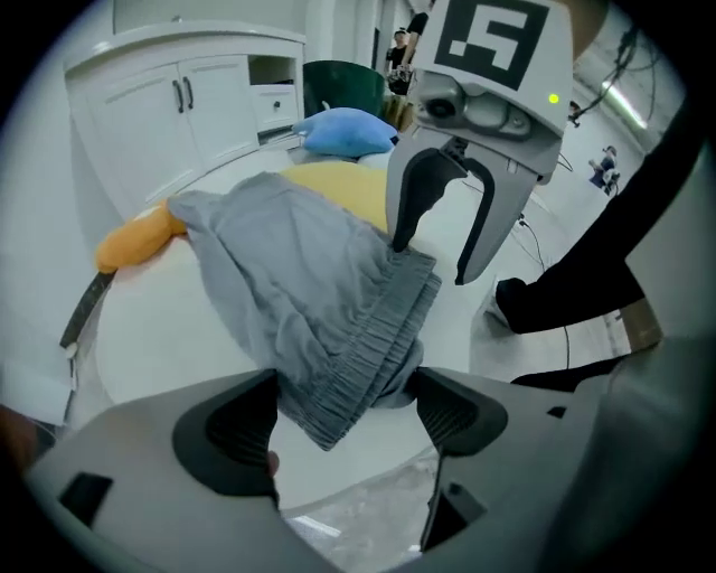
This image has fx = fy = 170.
Q: In three-dimensional space, how far apart are point (433, 140) and point (359, 364)? Measure in centimetres.
A: Around 16.6 centimetres.
Q: Estimate the camera's range to point (220, 166). Measure in centimetres.
A: Depth: 48.3 centimetres.
Q: i need the depth for point (359, 364)
Measure in centimetres.
A: It's about 8.9 centimetres away.
Q: what is distance of point (228, 180) to the camera
Measure in centimetres.
A: Its depth is about 39.9 centimetres.
Q: Which one is more in the foreground, point (483, 394) or point (472, 235)?
A: Point (483, 394), I think.
Q: Measure point (228, 180) to point (220, 366), straight line. Measure in centimetres.
A: I get 56.4 centimetres.
